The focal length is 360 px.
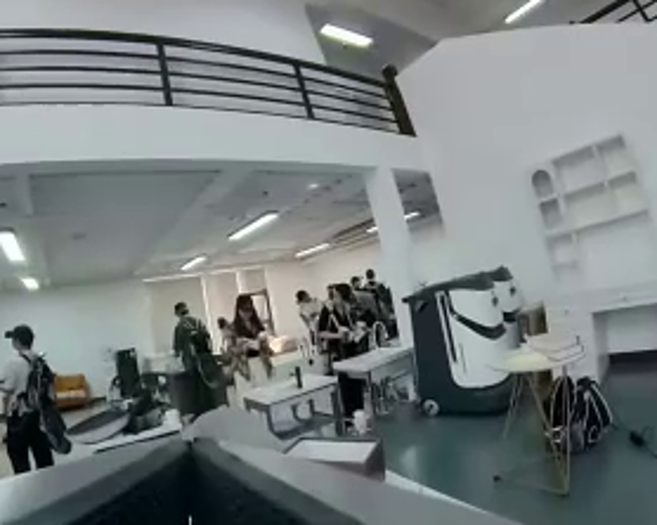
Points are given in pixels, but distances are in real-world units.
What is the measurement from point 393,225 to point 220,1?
3.027 metres

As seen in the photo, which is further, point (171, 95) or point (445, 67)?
point (445, 67)

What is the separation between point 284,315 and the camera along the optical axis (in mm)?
6193

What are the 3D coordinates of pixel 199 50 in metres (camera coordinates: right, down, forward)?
(-1.072, -2.000, 2.892)

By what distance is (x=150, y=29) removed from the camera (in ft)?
8.793

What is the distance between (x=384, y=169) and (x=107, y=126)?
9.016 feet

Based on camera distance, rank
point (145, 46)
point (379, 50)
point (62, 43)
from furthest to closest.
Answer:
point (379, 50) → point (145, 46) → point (62, 43)

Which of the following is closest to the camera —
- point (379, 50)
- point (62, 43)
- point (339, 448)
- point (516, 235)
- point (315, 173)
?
point (339, 448)

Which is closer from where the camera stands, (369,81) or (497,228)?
(497,228)

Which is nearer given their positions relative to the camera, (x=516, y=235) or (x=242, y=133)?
(x=242, y=133)

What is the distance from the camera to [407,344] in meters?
3.694

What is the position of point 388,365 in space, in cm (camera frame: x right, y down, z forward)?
(58.1, 94.1, 339.8)

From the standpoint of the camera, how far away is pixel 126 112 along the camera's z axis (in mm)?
2151

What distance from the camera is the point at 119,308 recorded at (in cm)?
579.5

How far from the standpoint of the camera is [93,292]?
554.4 centimetres

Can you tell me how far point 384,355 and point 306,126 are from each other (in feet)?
7.527

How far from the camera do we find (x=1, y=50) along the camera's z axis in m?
1.709

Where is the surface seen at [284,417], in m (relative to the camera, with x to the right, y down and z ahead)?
(-0.307, 1.278, 2.839)

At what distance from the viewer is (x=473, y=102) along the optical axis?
382.2cm

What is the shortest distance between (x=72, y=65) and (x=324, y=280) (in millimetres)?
5469

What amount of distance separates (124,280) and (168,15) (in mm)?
4821

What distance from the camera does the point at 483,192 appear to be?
3907mm

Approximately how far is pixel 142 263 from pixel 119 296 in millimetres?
993
